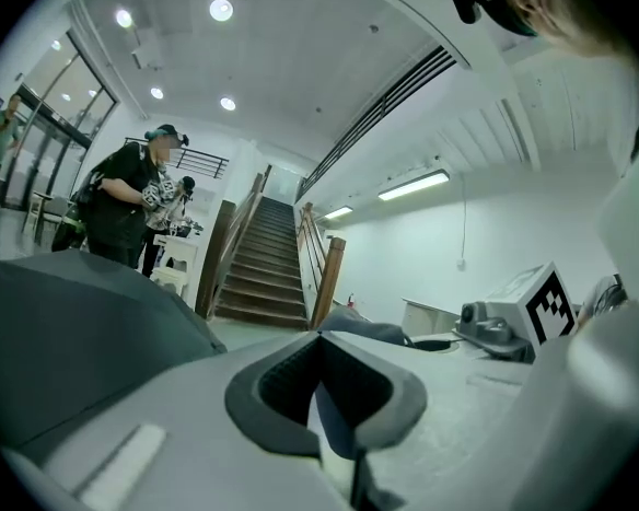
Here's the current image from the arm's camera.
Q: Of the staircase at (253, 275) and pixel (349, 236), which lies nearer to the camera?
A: The staircase at (253, 275)
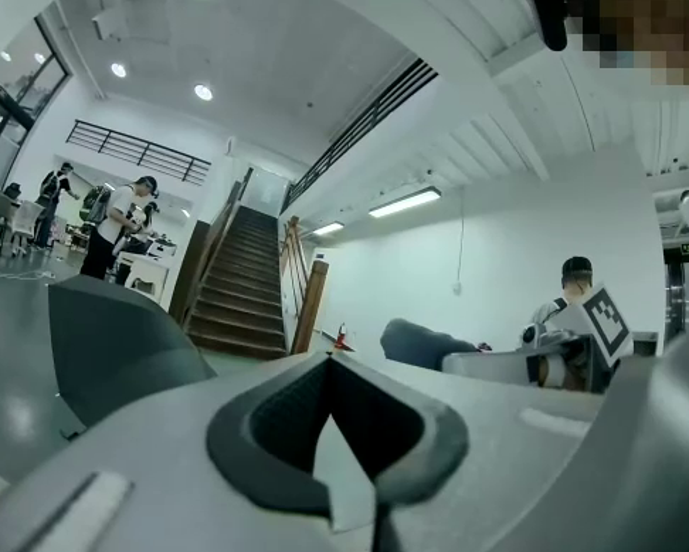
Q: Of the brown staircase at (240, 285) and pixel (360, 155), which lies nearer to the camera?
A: Pixel (360, 155)
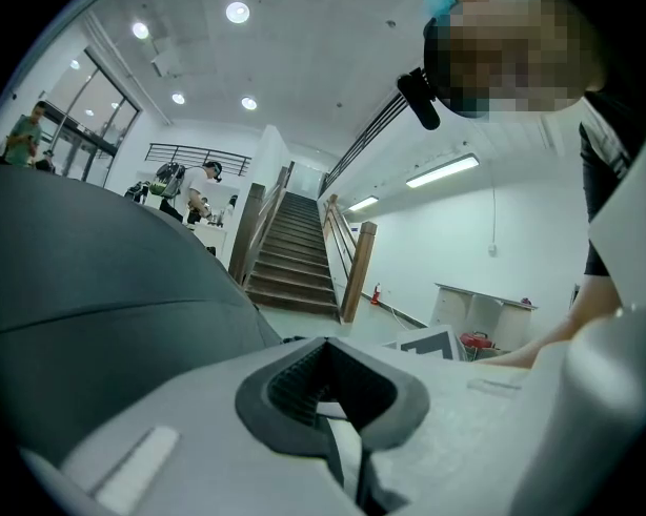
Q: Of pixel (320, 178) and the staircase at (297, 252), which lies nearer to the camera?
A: The staircase at (297, 252)
